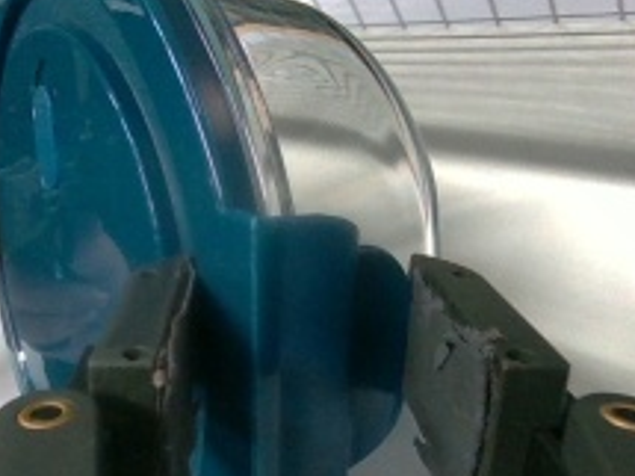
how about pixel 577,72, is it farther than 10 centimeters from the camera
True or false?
True.
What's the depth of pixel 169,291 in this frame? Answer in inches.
3.3
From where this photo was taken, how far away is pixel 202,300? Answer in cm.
9.3
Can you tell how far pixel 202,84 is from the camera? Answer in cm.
9.0
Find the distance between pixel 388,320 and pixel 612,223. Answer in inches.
4.8
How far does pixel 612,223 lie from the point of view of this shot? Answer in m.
0.201
